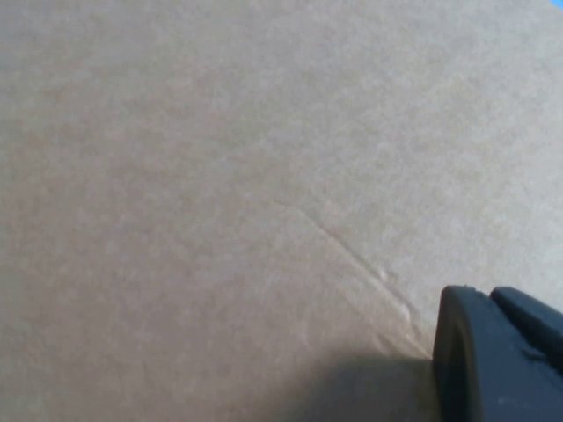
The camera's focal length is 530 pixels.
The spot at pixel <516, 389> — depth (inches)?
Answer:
3.1 inches
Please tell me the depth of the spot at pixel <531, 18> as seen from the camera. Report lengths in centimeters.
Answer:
25.4 centimeters
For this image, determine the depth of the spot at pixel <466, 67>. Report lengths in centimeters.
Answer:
21.7 centimeters
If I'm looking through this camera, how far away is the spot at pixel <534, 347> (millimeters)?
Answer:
92 millimeters
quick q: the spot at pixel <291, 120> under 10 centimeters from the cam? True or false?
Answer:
False
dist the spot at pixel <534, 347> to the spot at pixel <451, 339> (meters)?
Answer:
0.018 meters
